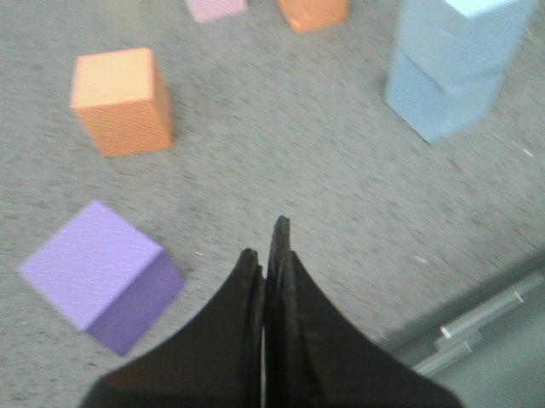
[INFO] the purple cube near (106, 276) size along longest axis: 8.2 centimetres
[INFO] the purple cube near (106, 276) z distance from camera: 23.7 centimetres
